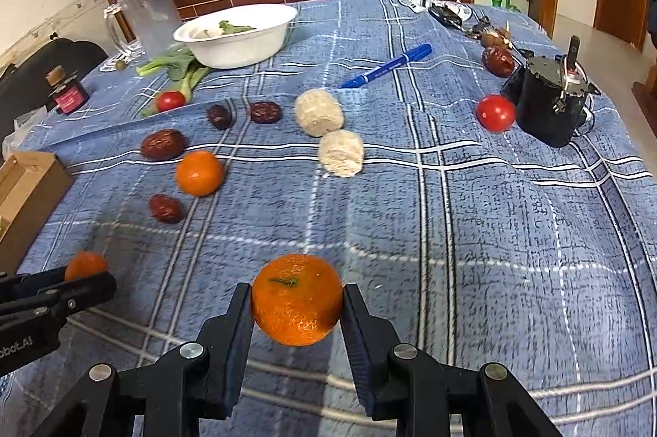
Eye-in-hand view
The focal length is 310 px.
Q: To crop the orange at pixel (297, 292) out of this picture while leaving the tangerine at pixel (85, 264) in, which edge, left or right, should the crop come from?
A: right
Q: Does `assert z(the tangerine at pixel (85, 264)) <= z(the orange at pixel (297, 292))` pass, with z the distance along the camera's optical axis?
A: no
Q: If a robot asked for the rightmost of the tangerine at pixel (85, 264) and the orange at pixel (297, 292) picked the tangerine at pixel (85, 264), did it make a mistake?
A: yes
Q: If you faced the camera, which of your ears, left or right, would be farther from the blue cloth at pixel (515, 251)?
A: right
